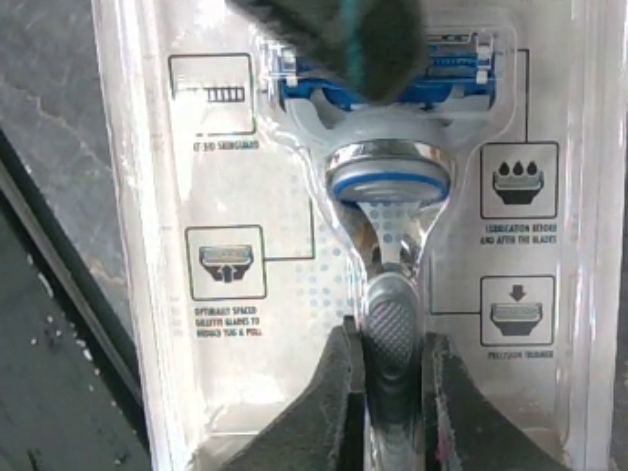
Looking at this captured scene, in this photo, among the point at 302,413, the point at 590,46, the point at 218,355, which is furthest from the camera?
the point at 218,355

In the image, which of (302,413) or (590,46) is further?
(590,46)

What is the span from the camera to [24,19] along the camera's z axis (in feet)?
1.315

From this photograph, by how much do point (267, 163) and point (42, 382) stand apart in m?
0.299

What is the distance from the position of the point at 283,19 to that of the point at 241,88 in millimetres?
39

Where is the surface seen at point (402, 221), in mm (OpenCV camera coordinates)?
(18, -3, 140)

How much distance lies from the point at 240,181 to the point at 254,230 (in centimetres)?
1.0

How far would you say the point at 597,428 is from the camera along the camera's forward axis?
14.7 centimetres

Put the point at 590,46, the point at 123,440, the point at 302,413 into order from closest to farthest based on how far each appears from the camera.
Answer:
the point at 302,413
the point at 590,46
the point at 123,440

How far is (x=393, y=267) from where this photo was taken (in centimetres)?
13.8

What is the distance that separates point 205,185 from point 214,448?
5.7cm

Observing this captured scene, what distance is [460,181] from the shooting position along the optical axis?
14.0 centimetres

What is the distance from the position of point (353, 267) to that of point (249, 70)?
0.044m

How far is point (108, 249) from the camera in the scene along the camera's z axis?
0.383 metres

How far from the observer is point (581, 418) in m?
0.146

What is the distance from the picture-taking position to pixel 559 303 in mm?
142

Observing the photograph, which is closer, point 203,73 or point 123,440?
point 203,73

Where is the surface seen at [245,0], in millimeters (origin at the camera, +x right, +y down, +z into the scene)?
(-10, -34, 107)

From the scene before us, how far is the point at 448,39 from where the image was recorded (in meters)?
0.135

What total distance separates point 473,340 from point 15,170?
327 millimetres

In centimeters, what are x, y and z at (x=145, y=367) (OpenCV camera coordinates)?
(-3.6, 2.8, 15.8)

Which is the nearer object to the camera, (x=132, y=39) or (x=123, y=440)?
(x=132, y=39)

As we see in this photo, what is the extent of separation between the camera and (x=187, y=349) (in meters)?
0.156
